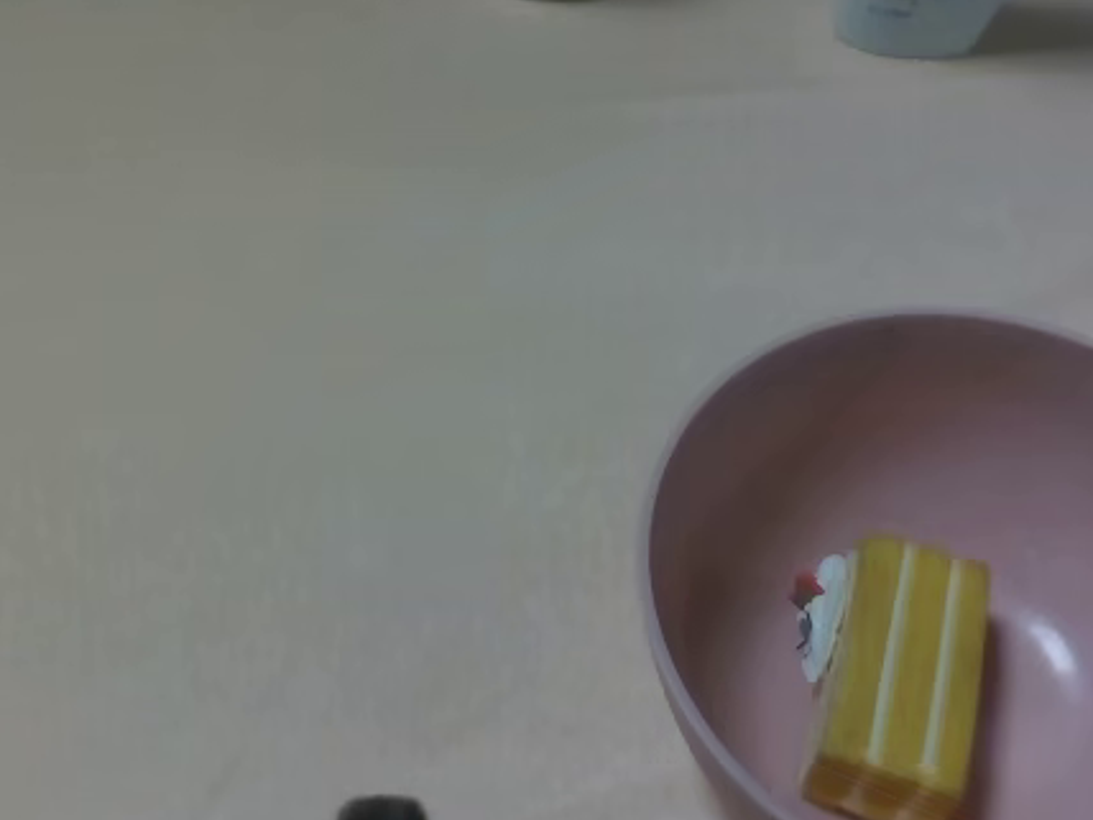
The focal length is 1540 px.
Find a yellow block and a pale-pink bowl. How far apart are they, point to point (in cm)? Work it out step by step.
Yellow block: pixel (900, 683), depth ~ 37.4 cm
Pale-pink bowl: pixel (690, 522), depth ~ 38.7 cm
Difference in the image plane ~ 6.1 cm
Depth difference = 38.7 - 37.4 = 1.3 cm
Total distance = sqrt(difference in the image plane**2 + depth difference**2) = sqrt(6.1**2 + 1.3**2) = 6.2 cm
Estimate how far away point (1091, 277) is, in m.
0.498
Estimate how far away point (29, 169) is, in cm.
53.6
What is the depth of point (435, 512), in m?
0.447
